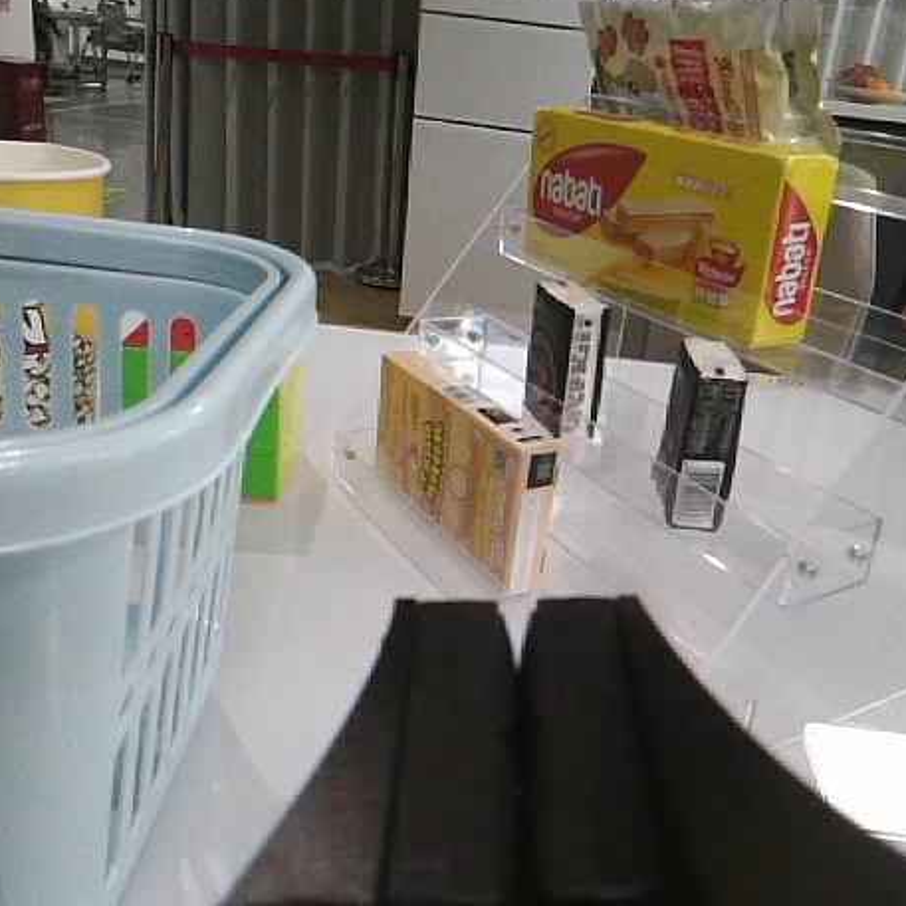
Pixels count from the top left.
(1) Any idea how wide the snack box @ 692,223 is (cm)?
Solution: 9.2 centimetres
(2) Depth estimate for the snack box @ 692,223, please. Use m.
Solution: 0.481 metres
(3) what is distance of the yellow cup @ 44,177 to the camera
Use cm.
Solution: 52.3 centimetres
